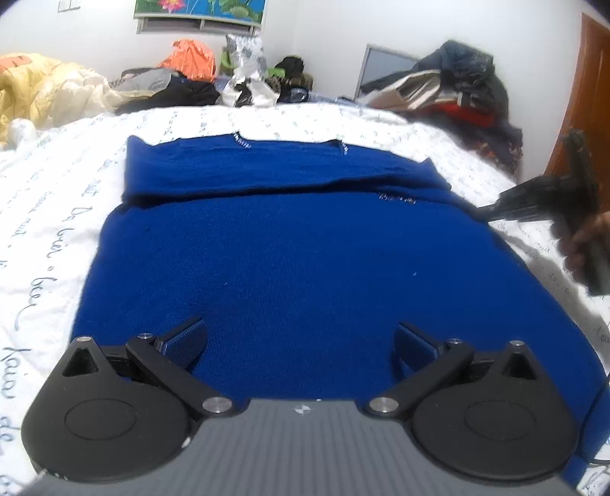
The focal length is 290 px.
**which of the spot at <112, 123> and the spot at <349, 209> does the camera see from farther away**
I think the spot at <112, 123>.

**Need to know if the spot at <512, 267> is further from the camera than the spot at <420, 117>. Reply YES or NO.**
NO

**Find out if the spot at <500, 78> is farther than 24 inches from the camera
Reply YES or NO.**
YES

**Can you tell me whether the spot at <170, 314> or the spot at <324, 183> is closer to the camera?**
The spot at <170, 314>, it seems.

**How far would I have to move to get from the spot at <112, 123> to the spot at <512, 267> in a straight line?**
Around 27.9 inches.

